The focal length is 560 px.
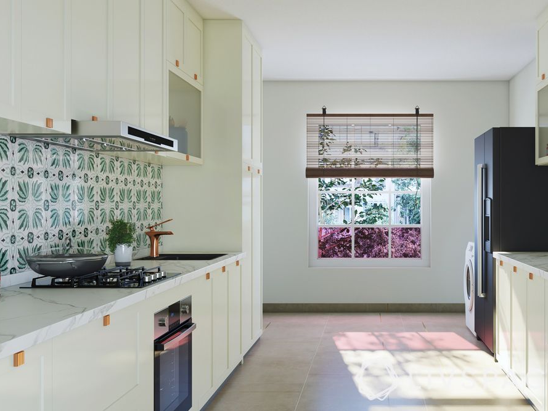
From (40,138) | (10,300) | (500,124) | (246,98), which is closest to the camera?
(10,300)

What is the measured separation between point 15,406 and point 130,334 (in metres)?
0.75

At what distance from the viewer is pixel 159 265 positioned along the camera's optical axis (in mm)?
3309

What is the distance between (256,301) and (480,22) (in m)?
2.88

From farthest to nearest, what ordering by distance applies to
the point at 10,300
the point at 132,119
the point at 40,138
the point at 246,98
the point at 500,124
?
1. the point at 500,124
2. the point at 246,98
3. the point at 132,119
4. the point at 40,138
5. the point at 10,300

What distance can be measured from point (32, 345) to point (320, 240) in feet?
17.7

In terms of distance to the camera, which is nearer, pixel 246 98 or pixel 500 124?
pixel 246 98

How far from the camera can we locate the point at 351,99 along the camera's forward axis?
659 cm

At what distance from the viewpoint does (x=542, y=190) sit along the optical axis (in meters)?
4.35

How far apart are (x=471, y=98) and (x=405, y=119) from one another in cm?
78

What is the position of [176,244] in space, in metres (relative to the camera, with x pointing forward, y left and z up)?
(4.25, 0.74, -0.29)

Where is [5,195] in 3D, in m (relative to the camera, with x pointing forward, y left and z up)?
(2.37, 1.14, 0.04)

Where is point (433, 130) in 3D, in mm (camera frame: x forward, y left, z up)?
(6542, -1843, 861)

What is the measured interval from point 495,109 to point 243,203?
3.68 meters

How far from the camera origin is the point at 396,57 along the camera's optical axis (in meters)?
5.52

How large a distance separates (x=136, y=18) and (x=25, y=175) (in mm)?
1054

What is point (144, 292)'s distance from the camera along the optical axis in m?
2.26

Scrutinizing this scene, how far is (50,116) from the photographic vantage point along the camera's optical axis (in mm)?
2129

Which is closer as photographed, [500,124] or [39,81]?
[39,81]

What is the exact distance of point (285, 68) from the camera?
5.98 meters

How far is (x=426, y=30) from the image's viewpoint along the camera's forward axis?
463cm

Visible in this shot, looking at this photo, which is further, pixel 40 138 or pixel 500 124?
pixel 500 124

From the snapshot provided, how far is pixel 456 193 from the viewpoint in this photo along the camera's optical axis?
652cm
